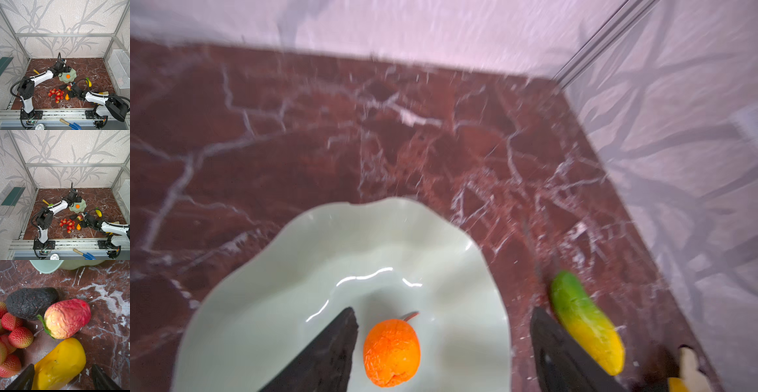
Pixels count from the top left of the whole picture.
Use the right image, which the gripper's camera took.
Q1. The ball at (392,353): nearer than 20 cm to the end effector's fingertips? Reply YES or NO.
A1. YES

